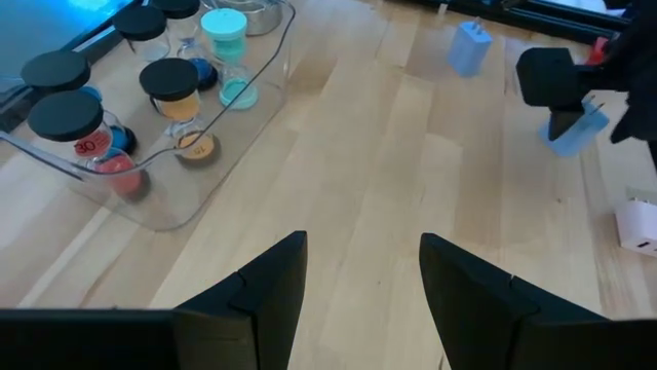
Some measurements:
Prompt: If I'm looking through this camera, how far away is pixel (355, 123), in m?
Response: 0.403m

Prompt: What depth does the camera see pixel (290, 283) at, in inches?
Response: 3.2in

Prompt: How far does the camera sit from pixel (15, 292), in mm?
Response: 267mm

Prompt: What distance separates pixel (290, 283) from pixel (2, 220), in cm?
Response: 36.1cm

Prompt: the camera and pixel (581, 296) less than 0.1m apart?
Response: No

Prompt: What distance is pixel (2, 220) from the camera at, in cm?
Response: 29.9cm

